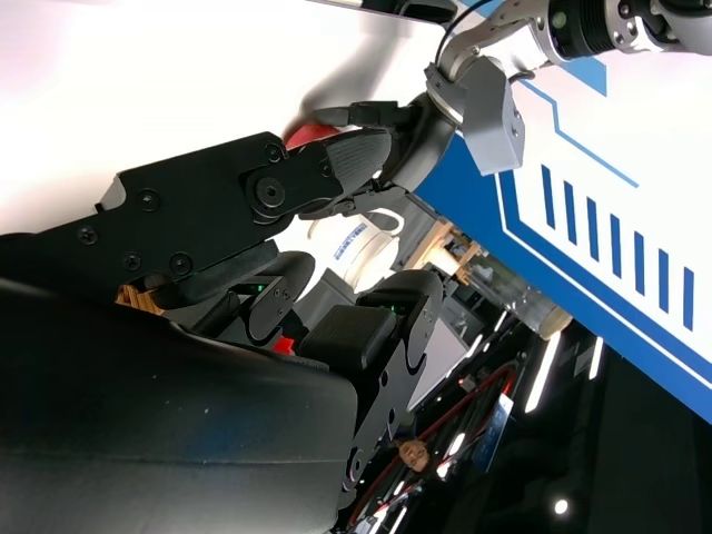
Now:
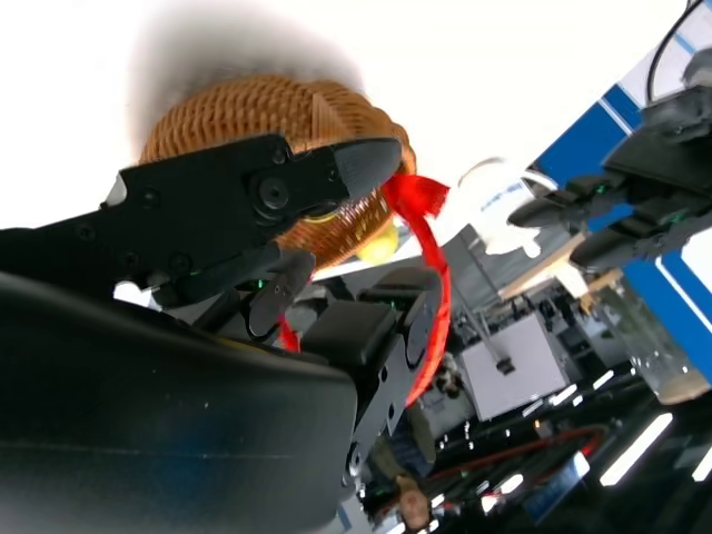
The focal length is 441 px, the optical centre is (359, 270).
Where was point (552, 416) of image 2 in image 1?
[470, 369]
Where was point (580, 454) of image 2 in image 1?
[502, 394]
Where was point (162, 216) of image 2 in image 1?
on the gripper
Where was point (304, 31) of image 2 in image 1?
[87, 200]
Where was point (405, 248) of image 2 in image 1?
hidden
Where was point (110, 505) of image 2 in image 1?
on the gripper
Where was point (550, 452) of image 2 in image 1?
[478, 402]
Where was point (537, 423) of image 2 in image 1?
[461, 380]
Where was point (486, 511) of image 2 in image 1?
[443, 476]
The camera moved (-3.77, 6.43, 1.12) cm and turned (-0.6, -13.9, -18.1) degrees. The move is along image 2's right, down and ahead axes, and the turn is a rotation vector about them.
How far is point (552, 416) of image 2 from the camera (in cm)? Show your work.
In image 1: (470, 369)
Lens distortion: small
With the camera's turn undone = (470, 369) rotated by (0.6, 13.9, 18.1) degrees = (551, 422)
Disparity in y = 422 − 416 = 6 px, too small to triangulate
Depth by eye ≈ 507.7 cm
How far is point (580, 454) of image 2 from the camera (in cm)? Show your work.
In image 1: (502, 394)
Lens distortion: small
With the camera's turn undone = (502, 394) rotated by (0.6, 13.9, 18.1) degrees = (578, 462)
Disparity in y = 462 − 454 = 8 px, too small to triangulate
Depth by eye ≈ 424.8 cm
